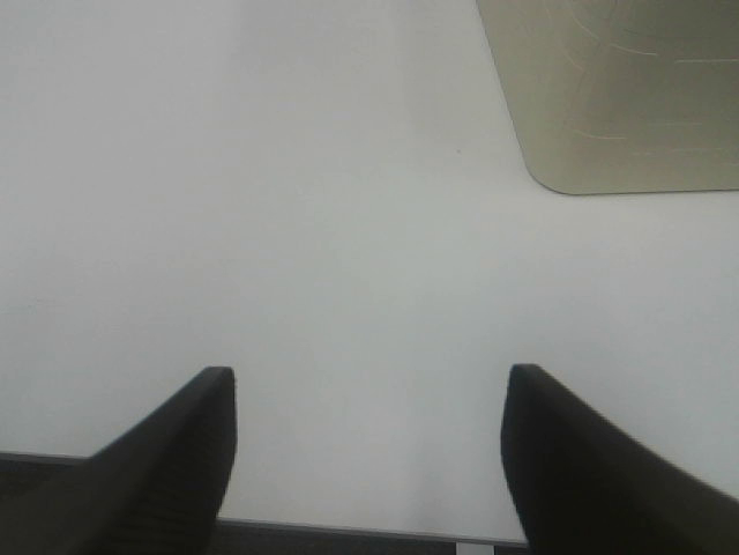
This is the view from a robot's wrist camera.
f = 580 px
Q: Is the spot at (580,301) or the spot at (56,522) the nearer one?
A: spot at (56,522)
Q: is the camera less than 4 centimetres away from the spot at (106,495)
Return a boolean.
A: False
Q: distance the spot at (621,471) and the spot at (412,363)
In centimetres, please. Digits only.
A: 27.7
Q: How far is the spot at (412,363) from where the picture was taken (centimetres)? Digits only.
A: 35.3
